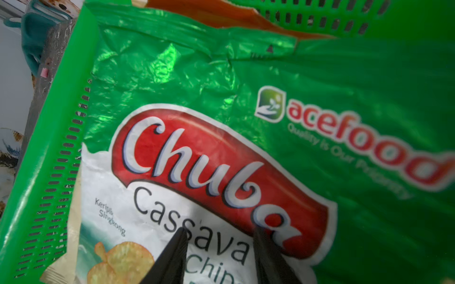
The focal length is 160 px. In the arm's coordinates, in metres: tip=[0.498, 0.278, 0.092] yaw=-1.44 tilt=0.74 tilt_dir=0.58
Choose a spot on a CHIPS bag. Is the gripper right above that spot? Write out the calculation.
CHIPS bag: pixel (247, 128)
Spot straight below the gripper: (221, 234)
Offset right in the image ~ 0.019 m
Offset up in the image ~ 0.058 m
Image right, in the arm's axes = (cos(yaw), sin(yaw)) = (cos(-1.44), sin(-1.44)) = (0.130, -0.991)
Image up, in the arm's axes = (-sin(yaw), cos(yaw)) = (0.991, 0.130)
Move = offset right * image right + offset up * image up = 0.019 * (0.130, -0.991) + 0.058 * (0.991, 0.130) = (0.060, -0.011) m
Target = tip + move = (0.498, 0.278) + (0.060, -0.011) = (0.558, 0.267) m
Distance to move = sqrt(0.060**2 + (-0.011)**2) = 0.061 m
Lined up (within 0.02 m)? 0.061 >= 0.02, so no
